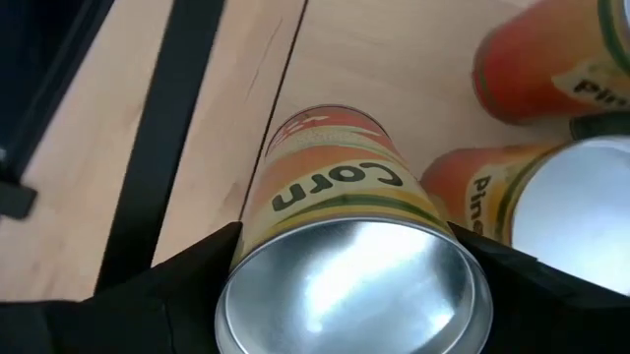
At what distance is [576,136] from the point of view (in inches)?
7.96

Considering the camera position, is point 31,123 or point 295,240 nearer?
point 295,240

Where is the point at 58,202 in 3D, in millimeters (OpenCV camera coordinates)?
(-205, 18, 255)

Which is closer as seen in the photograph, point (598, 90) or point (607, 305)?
point (607, 305)

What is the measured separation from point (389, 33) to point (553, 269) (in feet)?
0.58

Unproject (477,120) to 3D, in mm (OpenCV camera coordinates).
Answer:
(108, -38, 207)

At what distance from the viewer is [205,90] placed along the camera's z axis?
0.810 ft

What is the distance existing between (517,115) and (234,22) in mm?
208

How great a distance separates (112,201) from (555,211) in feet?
0.93

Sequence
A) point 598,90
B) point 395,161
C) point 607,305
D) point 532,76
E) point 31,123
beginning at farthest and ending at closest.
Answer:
point 31,123 > point 532,76 > point 598,90 > point 395,161 > point 607,305

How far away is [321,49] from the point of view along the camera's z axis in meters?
0.21

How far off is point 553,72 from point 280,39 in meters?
0.17

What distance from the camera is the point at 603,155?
4.23 inches

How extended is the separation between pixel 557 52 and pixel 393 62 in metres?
0.09

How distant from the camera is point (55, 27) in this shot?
0.24m

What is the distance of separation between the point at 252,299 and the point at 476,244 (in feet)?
0.20

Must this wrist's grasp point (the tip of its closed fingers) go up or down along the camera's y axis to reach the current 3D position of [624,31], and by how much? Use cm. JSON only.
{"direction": "up", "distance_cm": 7.0}

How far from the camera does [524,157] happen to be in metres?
0.12

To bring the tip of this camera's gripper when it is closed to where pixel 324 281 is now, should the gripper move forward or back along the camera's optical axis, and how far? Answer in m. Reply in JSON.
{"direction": "back", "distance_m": 0.026}

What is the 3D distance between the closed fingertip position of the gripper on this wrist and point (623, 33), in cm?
12.0

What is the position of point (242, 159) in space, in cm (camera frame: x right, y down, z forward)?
(-5.5, -1.5, 24.9)

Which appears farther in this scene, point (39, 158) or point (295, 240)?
point (39, 158)

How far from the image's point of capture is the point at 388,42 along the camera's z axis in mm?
206

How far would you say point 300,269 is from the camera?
3.21 inches

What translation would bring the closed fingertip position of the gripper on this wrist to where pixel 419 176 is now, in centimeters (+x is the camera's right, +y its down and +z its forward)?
(6.0, -2.0, 10.1)

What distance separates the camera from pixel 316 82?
0.680 ft

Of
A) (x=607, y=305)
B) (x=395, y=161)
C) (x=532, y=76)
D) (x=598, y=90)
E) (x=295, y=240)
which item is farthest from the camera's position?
(x=532, y=76)
